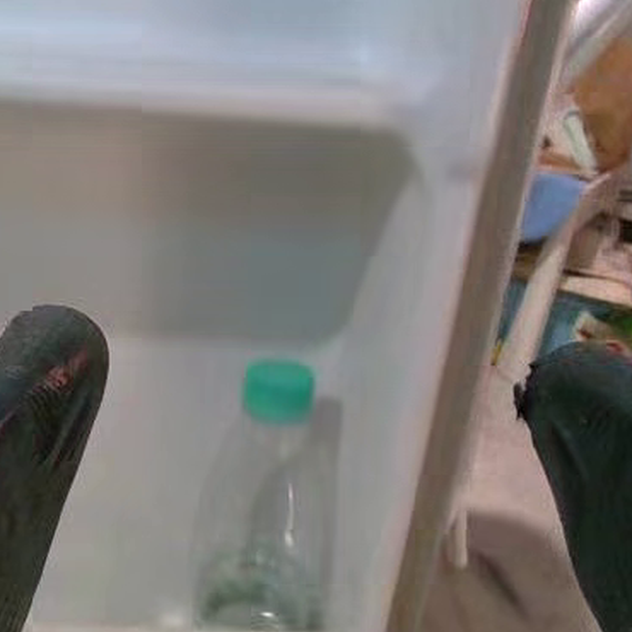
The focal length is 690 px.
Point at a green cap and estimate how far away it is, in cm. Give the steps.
Location: (279, 388)
Edge pixels: (245, 391), (313, 391)
Span in the image = 313 - 245 = 68 px
True span: about 2.9 cm
Depth = focal length * true span / span in the image = 690 * 2.9 / 68 = 29.4 cm
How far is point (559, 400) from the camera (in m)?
0.091
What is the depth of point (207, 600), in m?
0.335
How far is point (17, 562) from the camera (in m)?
0.072
